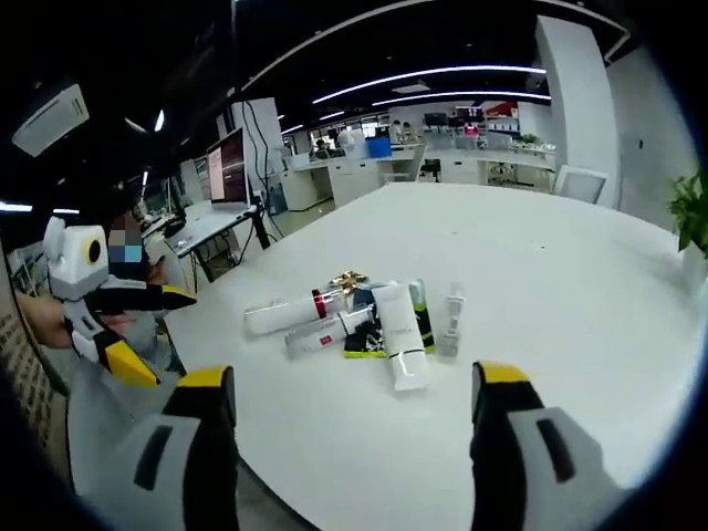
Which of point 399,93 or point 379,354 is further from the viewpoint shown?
point 399,93

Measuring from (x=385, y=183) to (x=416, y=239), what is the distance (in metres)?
2.326

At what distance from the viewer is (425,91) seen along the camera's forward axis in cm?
431.9

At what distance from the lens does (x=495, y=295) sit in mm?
318

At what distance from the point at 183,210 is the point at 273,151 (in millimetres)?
2989

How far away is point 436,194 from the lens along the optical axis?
0.868 metres

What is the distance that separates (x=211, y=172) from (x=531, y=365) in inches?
39.71

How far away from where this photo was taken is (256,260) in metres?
0.610

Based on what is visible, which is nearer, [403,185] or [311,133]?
[403,185]

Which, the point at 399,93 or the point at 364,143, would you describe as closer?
the point at 364,143

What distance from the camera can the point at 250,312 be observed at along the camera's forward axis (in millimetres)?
337

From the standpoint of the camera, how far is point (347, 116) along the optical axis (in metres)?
4.900

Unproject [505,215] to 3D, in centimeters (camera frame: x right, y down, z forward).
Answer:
(46.0, -14.8, 58.2)

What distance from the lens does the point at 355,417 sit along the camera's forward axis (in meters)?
0.206

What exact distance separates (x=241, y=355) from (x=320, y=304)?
149 mm

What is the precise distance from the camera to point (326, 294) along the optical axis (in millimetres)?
356

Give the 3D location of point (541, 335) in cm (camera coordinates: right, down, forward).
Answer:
(25.5, 9.7, 22.5)

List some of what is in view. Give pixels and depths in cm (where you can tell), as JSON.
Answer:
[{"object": "broad white tube", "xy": [401, 337], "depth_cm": 25.7}, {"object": "slim pale bottle", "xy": [450, 322], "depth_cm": 26.2}, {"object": "dark flat packet", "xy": [360, 345], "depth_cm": 29.3}, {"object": "red band", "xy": [320, 303]}]
